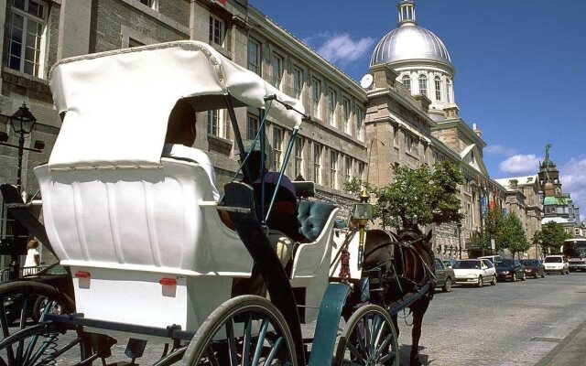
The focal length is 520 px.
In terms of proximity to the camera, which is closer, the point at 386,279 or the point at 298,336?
the point at 298,336

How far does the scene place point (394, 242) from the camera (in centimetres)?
621

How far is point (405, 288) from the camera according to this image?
251 inches

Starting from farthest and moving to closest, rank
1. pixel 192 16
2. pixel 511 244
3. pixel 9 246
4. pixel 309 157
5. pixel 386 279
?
pixel 511 244
pixel 309 157
pixel 192 16
pixel 9 246
pixel 386 279

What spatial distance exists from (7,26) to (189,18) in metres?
7.86

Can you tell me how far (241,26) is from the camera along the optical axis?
2331 centimetres

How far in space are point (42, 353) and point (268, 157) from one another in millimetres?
2298

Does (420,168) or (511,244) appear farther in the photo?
(511,244)

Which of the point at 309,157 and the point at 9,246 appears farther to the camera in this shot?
the point at 309,157

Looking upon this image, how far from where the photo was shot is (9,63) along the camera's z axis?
1418cm

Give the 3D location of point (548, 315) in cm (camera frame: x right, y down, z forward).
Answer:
(678, 352, 1371)

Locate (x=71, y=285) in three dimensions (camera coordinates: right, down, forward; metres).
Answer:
(-1.79, 0.84, 4.19)

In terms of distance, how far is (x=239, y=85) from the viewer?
137 inches

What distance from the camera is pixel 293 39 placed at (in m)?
28.2

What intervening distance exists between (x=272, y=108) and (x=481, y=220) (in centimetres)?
5478

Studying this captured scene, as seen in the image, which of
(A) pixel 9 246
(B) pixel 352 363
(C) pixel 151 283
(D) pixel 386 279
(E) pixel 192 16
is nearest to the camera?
(C) pixel 151 283

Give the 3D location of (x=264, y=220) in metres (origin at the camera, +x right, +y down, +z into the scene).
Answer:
(-0.21, 0.27, 3.69)

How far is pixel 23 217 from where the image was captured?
4055 mm

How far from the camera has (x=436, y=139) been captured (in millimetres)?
49281

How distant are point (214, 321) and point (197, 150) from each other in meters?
1.14

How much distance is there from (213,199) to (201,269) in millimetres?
448

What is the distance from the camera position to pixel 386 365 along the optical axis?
4617 mm

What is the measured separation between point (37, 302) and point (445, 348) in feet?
21.6
